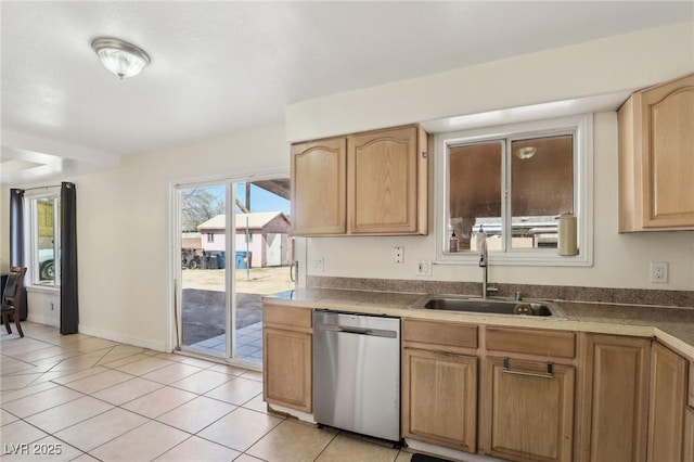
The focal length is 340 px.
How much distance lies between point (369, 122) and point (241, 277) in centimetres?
217

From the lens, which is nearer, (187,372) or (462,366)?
(462,366)

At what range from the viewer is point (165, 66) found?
7.10ft

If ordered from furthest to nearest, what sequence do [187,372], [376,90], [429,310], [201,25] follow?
[187,372], [376,90], [429,310], [201,25]

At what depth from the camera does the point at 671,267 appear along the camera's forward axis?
207 centimetres

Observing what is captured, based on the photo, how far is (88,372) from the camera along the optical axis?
344cm

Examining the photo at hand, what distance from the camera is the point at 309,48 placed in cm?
199

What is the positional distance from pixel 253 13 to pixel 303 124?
1121mm

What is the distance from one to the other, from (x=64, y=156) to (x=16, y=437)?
2.86 metres

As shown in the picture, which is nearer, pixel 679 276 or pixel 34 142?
pixel 679 276

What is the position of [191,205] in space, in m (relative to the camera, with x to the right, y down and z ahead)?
(-1.84, -0.30, 4.03)

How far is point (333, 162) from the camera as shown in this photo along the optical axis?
8.76 feet

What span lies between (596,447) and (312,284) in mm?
2174

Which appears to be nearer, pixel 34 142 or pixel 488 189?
pixel 488 189

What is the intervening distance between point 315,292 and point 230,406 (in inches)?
44.3

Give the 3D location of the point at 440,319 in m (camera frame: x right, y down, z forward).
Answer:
(0.56, 0.53, 2.04)

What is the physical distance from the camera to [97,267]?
4.71 meters

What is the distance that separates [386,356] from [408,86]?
1.84 meters

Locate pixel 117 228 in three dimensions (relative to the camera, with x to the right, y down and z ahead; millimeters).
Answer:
(-3007, -36, 4461)

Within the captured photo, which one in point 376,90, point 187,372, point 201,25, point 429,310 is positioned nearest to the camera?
point 201,25

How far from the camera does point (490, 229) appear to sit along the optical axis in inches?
104

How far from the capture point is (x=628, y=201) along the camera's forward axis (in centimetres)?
201

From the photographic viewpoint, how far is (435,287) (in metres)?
2.64
